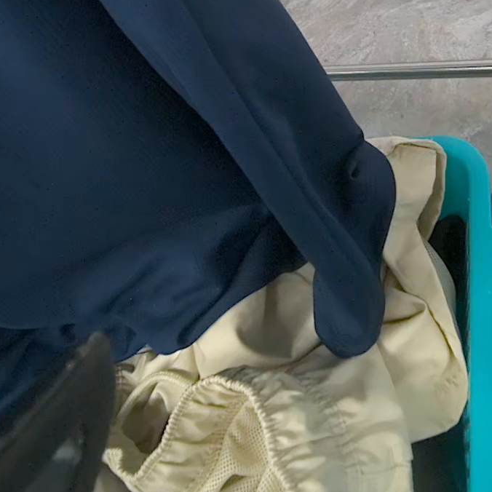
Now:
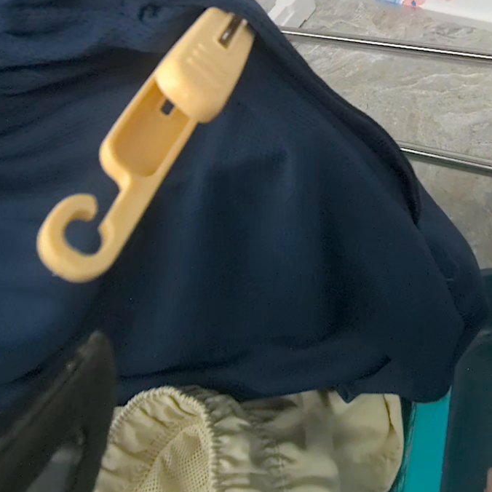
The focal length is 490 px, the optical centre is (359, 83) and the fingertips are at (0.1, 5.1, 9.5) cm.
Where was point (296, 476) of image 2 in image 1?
[360, 427]
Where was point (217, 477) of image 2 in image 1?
[276, 455]
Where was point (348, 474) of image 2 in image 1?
[413, 408]
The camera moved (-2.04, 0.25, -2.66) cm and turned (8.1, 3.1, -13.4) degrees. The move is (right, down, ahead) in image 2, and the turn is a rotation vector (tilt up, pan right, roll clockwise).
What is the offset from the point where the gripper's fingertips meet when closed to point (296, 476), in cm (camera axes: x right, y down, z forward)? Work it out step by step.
Same point in image 1: (360, 427)
Lens distortion: small, but non-square pixels can throw off triangulation
Depth ≈ 23.8 cm
Right of the camera ≈ -3.0 cm
Down from the camera ≈ 17.8 cm
Offset = (right, down, depth) − fingertips = (-3.0, 17.8, 23.8) − (0.1, 5.1, 9.5) = (-3.1, 12.7, 14.3) cm
Would closing now pinch that exact spot? no
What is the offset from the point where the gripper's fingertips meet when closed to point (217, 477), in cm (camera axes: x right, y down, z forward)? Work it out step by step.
Same point in image 1: (276, 455)
Lens distortion: small, but non-square pixels can throw off triangulation
Depth ≈ 21.0 cm
Right of the camera ≈ -6.1 cm
Down from the camera ≈ 15.8 cm
Offset = (right, down, depth) − fingertips = (-6.1, 15.8, 21.0) − (0.1, 5.1, 9.5) = (-6.2, 10.7, 11.5) cm
Would closing now pinch that exact spot? no
